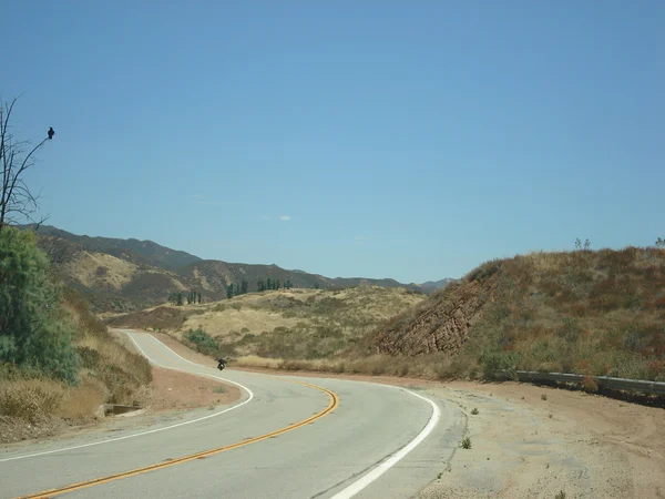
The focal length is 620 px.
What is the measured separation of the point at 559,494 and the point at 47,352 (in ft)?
50.3

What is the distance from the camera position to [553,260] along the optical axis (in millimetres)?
41750

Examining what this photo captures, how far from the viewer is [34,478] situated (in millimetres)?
8992

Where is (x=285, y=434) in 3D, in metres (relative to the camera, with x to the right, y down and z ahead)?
(-1.07, 4.20, 14.23)

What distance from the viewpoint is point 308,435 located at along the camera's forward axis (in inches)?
551

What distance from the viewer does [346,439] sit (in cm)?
1320

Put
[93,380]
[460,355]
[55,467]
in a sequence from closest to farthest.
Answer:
[55,467] → [93,380] → [460,355]

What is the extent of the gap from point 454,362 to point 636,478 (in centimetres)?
2508

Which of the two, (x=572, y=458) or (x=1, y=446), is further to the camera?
(x=1, y=446)

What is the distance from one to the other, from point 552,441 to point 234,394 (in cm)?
1640

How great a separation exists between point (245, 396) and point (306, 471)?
16.1 m

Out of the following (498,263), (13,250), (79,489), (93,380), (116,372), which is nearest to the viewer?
(79,489)

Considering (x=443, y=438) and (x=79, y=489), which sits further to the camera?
(x=443, y=438)

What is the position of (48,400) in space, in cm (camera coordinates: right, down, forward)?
(-741, 395, 1630)

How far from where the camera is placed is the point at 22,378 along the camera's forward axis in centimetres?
1688

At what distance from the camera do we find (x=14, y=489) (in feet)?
26.9

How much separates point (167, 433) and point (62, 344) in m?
6.45

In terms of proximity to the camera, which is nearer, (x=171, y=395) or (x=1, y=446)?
(x=1, y=446)

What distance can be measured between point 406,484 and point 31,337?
44.8 feet

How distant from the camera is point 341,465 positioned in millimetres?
10211

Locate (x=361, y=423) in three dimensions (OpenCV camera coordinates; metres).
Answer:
(0.75, 4.46, 16.06)

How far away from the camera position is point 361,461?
10.5m

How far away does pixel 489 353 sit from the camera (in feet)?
102
